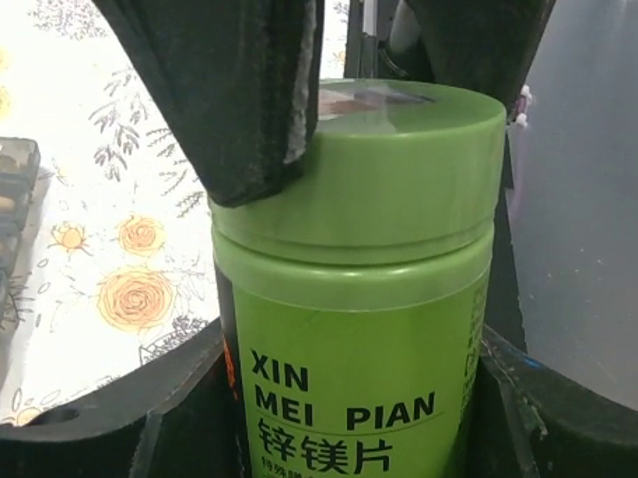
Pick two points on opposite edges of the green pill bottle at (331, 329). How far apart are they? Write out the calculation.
Physical size ≈ 4.4 cm
Edges: (221, 317), (479, 347)
Size in pixels = sqrt((479 - 221)^2 + (347 - 317)^2) = 260 px
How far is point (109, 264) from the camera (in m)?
0.310
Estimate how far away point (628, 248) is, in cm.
42.6
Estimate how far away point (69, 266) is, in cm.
30.3
